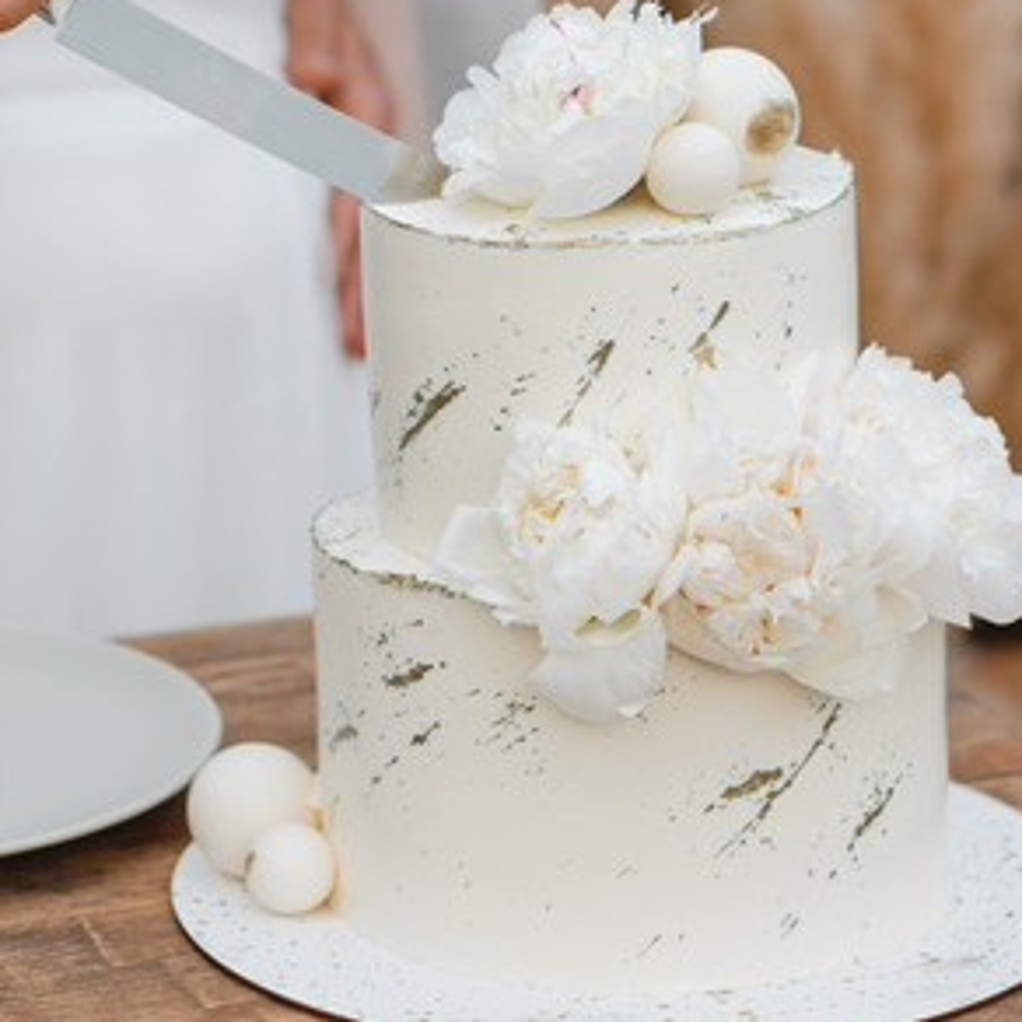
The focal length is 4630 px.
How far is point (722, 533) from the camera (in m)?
1.344
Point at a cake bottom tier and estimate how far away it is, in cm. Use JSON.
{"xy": [610, 806], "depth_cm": 138.8}
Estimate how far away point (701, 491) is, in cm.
134.9
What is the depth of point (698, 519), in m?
1.346
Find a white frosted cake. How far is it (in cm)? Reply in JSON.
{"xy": [645, 558], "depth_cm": 134.0}
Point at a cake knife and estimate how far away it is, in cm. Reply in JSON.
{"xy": [190, 68], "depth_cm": 145.6}
